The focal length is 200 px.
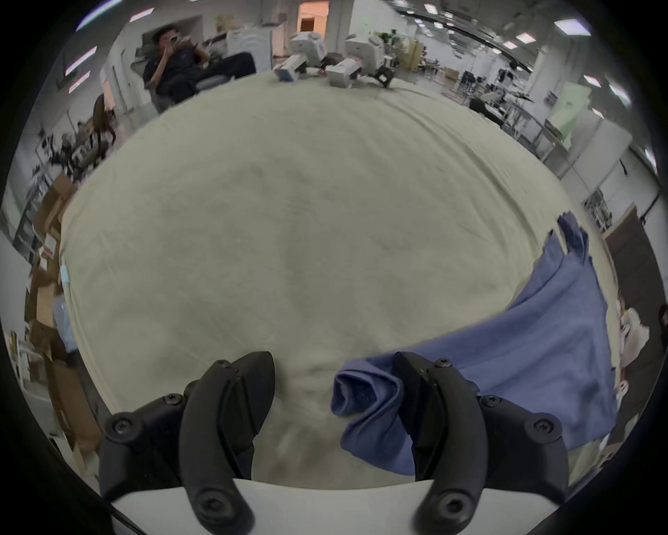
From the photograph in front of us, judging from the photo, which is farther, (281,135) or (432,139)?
(432,139)

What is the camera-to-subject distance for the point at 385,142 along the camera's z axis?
0.218 meters

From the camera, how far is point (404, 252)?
0.142 metres

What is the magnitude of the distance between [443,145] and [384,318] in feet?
0.961

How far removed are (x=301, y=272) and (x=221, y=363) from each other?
0.073 meters

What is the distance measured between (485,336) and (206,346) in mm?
198

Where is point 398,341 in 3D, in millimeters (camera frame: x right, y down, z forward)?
(40, 45, 112)

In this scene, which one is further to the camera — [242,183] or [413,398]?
[242,183]

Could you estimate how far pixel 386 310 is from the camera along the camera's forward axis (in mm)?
121

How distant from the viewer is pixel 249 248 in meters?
0.132

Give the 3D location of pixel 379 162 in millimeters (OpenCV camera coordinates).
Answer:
(49, -116, 193)

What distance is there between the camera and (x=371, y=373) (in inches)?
3.86

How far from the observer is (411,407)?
0.076 metres

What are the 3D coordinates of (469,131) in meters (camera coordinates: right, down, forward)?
(0.328, -0.332, 0.327)

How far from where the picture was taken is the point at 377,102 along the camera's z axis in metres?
0.308

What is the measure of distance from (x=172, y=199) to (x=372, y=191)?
0.201 m

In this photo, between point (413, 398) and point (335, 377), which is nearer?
point (413, 398)

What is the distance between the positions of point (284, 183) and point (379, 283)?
0.119 m

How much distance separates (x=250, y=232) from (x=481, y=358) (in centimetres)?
20.8

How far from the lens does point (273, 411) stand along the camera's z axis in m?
0.089

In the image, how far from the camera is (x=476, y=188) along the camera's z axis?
7.85 inches

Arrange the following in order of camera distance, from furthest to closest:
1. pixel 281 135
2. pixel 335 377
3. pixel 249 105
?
pixel 249 105 → pixel 281 135 → pixel 335 377

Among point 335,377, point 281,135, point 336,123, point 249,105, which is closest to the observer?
point 335,377
